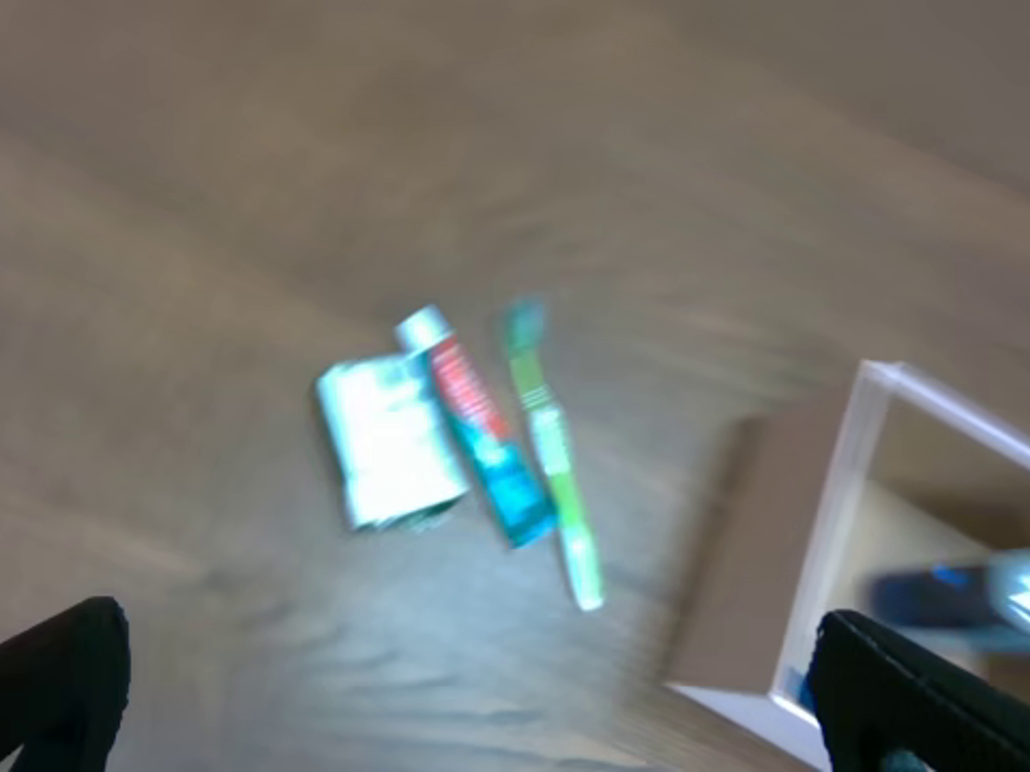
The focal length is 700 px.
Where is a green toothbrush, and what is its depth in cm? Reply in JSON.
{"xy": [524, 331], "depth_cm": 44.1}
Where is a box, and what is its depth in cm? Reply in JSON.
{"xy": [891, 481], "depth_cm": 44.6}
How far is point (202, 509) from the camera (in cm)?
36.6
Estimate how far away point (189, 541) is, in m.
0.36
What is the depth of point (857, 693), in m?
0.09
